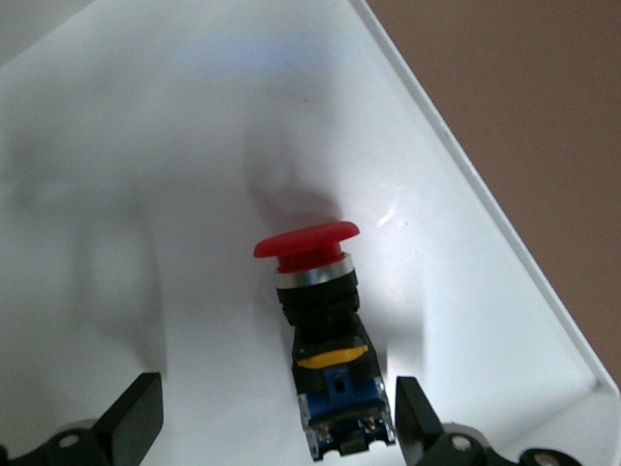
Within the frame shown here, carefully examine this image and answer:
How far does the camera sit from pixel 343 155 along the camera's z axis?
0.537ft

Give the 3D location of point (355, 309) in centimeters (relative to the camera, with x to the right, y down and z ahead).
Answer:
(1.7, 2.8, 14.9)

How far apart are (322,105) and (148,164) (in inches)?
2.92

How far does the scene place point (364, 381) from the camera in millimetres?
142

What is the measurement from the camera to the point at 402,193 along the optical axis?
0.541 ft

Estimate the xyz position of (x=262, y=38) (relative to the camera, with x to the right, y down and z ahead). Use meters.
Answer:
(-0.019, -0.077, 0.160)

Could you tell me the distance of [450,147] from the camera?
0.163 meters

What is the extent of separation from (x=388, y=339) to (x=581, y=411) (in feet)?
0.287

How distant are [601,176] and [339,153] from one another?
113mm

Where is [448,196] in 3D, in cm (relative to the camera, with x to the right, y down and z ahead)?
(5.7, -1.5, 16.6)

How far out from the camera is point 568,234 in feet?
0.565

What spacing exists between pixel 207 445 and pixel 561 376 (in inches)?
6.15

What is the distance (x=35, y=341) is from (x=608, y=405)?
24.2 cm

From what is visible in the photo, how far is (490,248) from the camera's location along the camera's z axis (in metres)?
0.168

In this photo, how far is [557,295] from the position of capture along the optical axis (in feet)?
0.568

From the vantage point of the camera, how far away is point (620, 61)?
6.61 inches

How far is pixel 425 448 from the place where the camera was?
112 millimetres

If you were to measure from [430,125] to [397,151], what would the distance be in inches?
0.68
